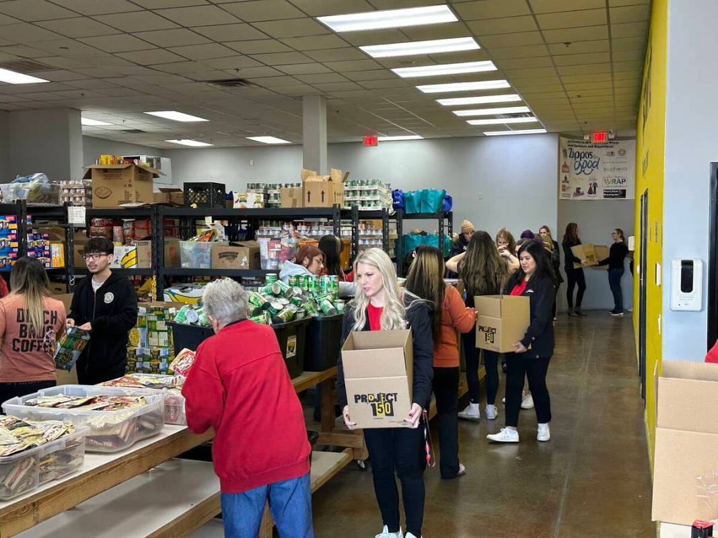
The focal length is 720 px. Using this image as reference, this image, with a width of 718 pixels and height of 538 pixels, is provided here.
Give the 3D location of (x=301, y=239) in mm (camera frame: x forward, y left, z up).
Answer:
(6832, 542, 277)

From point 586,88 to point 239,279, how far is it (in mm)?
6048

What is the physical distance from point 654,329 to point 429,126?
384 inches

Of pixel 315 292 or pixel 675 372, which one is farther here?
pixel 315 292

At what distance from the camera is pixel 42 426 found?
2381 mm

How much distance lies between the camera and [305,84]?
1004cm

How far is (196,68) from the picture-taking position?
9031 millimetres

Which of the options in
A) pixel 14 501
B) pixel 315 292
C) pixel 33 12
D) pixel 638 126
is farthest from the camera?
pixel 638 126

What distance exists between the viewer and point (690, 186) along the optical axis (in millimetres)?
3836

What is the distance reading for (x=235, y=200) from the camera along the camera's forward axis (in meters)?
7.38

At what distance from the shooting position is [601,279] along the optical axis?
1456cm

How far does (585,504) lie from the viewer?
4.30m

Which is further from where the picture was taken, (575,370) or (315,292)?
(575,370)

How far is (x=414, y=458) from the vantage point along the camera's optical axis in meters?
3.29

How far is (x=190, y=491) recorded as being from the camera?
3.21 metres

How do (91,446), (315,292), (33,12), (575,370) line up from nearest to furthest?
1. (91,446)
2. (315,292)
3. (33,12)
4. (575,370)

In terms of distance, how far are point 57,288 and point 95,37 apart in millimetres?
2795

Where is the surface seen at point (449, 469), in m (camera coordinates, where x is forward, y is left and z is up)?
(4.71, -0.59, -1.31)

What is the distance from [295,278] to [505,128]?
10.4 meters

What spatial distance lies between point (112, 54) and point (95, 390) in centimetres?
637

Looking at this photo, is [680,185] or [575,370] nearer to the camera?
[680,185]

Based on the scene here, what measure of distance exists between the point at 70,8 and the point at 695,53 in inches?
213

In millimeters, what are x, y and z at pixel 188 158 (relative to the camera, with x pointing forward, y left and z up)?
(17766, 4194, 2727)
